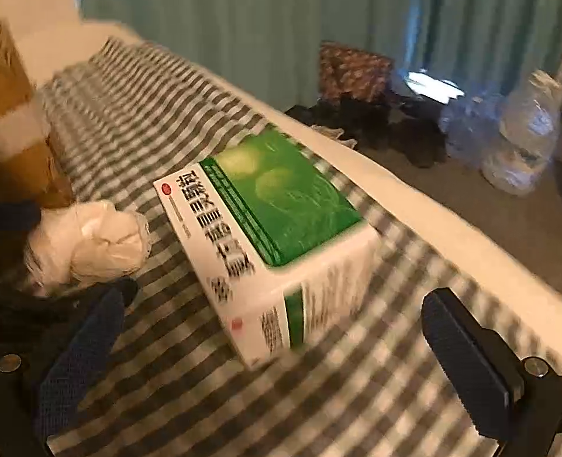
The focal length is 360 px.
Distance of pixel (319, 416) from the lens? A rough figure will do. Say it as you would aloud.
Nineteen centimetres.

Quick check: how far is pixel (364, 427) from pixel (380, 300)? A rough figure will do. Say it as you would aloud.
Nine centimetres.

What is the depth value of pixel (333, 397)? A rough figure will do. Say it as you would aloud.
Twenty centimetres.

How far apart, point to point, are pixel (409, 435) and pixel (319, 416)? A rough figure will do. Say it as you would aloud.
Six centimetres.

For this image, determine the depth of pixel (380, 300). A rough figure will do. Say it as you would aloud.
Twenty-four centimetres.

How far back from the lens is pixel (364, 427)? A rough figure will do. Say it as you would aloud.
Eighteen centimetres.

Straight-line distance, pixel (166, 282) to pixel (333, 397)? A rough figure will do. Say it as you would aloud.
Thirteen centimetres.

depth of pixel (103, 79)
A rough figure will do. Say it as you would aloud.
Forty-one centimetres.

